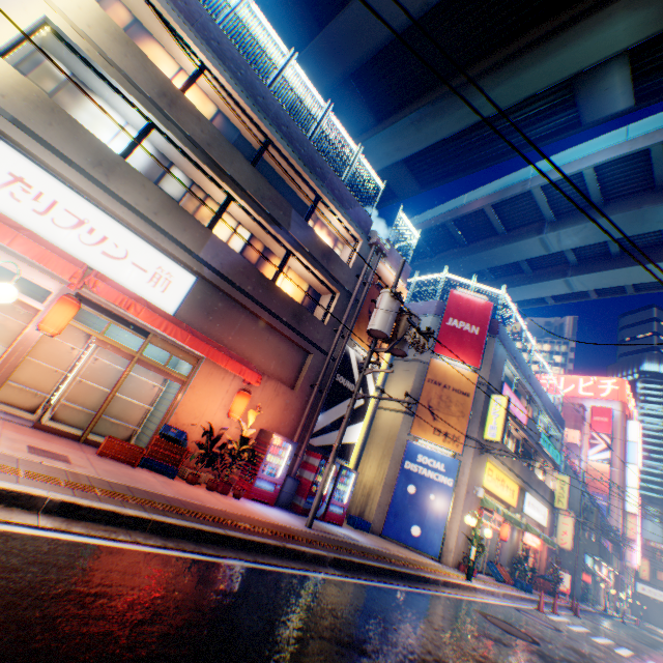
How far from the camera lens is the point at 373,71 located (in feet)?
73.4

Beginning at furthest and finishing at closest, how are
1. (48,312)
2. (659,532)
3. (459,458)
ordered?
(659,532) > (459,458) > (48,312)

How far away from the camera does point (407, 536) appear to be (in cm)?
1479

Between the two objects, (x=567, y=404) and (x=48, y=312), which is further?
(x=567, y=404)

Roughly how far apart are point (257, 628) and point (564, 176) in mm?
7266

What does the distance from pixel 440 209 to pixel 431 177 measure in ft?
12.3

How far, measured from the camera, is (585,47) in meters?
16.5

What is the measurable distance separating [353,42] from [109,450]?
24.4m

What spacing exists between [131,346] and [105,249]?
326 cm

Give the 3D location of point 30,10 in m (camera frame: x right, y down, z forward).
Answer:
(-6.95, -7.41, 7.66)

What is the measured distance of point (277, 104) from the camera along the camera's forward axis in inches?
487

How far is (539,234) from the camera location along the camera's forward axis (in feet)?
83.9

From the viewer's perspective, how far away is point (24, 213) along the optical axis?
7.64m

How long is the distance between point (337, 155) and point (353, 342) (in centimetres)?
1992

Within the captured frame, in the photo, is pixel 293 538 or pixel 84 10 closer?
pixel 293 538

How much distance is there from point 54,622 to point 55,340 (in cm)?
894

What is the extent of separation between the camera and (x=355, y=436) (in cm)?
1435

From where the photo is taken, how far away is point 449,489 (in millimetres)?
15586

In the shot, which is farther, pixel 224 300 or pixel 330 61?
pixel 330 61

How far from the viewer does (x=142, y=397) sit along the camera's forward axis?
34.9 ft

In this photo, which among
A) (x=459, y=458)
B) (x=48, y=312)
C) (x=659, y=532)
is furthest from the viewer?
(x=659, y=532)

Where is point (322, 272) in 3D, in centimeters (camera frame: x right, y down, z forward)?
(-36, -240, 1361)

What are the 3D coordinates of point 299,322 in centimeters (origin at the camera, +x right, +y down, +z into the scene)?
(-121, -34, 1272)
